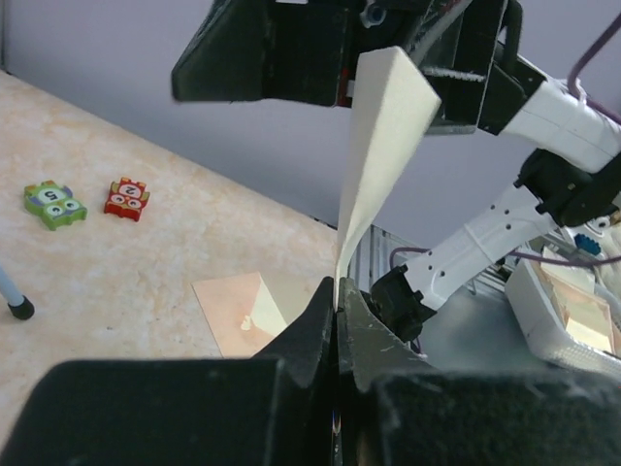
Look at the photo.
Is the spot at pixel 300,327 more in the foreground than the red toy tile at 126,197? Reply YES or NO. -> YES
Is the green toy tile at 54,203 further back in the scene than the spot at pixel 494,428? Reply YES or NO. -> YES
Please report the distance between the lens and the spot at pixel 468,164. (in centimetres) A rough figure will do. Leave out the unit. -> 80
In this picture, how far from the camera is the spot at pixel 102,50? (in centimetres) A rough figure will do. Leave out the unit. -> 76
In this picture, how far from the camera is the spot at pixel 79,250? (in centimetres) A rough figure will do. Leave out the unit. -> 56
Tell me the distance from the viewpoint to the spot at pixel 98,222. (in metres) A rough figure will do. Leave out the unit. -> 0.61
